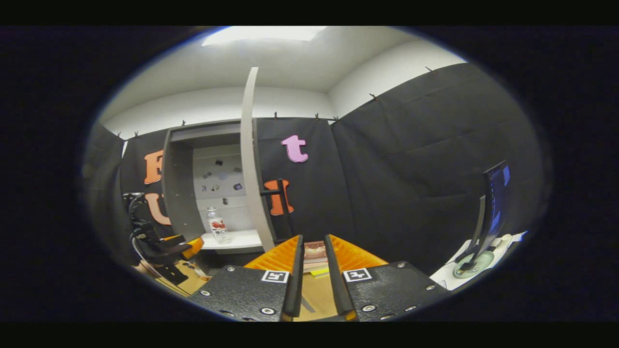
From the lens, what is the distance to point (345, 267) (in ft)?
0.22

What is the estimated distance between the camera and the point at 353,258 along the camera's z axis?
7.5 cm

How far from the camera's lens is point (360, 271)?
54 millimetres

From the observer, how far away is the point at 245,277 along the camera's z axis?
48 millimetres

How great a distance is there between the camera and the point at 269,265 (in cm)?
7.0

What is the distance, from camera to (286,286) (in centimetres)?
4.6

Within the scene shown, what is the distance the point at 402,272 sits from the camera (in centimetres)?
4.7

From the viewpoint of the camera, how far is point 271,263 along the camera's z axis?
2.85 inches

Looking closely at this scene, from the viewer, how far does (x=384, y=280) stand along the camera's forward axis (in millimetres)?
44
